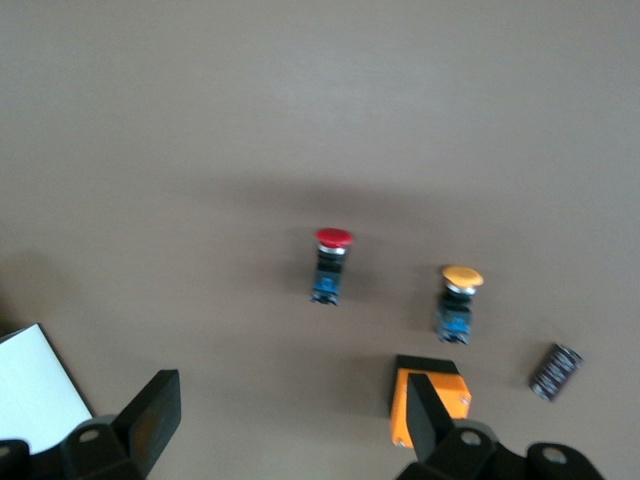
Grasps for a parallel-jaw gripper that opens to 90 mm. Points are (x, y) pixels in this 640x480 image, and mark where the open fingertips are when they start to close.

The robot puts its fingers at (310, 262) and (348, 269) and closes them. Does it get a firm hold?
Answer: Yes

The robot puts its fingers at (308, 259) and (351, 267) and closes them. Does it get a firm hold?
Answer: Yes

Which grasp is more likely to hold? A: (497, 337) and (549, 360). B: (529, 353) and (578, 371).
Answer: B

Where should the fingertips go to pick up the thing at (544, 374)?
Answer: [[527, 396], [580, 343]]

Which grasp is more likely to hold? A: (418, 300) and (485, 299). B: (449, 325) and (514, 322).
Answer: A

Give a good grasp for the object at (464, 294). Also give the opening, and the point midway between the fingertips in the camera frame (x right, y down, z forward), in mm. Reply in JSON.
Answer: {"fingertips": [[430, 299], [474, 302]], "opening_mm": 50, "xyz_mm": [146, 67, 436]}

